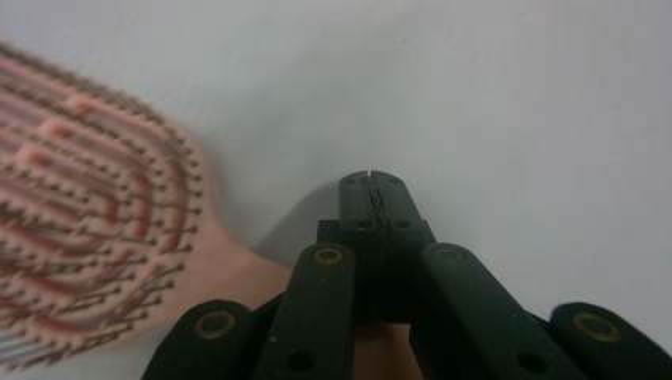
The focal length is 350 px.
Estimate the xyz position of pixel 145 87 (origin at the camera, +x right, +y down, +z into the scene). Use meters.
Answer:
(-0.066, -0.035, 0.118)

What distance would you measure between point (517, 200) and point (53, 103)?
0.520 ft

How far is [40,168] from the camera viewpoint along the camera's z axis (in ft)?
0.349

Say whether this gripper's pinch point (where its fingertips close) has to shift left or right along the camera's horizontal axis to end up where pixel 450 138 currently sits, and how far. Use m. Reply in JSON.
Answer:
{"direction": "right", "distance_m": 0.031}

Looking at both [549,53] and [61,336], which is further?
[549,53]

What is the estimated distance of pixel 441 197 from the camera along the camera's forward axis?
0.116 metres

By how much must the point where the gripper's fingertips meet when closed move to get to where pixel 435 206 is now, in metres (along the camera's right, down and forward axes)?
(0.024, -0.002, 0.002)

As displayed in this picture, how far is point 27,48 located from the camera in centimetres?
11.9

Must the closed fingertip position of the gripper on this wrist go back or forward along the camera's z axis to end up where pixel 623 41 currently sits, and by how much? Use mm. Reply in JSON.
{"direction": "forward", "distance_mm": 18}

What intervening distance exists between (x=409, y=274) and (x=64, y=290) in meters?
0.100

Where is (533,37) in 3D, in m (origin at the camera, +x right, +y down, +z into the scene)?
(0.075, -0.058, 0.130)

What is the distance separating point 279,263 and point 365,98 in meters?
0.064

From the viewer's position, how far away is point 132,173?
9.5 centimetres

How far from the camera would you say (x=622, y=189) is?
12.0 centimetres

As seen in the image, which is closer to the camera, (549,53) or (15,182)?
(15,182)

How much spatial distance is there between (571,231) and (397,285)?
78 millimetres

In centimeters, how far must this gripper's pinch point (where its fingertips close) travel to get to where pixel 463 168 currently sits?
3.8

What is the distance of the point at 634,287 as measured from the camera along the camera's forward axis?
0.114 m

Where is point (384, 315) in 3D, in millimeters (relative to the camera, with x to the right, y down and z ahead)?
(11, 28, 77)

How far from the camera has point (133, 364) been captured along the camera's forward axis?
0.302 ft

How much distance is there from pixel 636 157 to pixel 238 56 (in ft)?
0.483

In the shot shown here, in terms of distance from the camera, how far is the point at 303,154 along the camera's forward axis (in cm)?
11.6

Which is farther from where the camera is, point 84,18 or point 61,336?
point 84,18

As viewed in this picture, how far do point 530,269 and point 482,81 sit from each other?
68 mm

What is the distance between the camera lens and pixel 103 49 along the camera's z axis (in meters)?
0.120
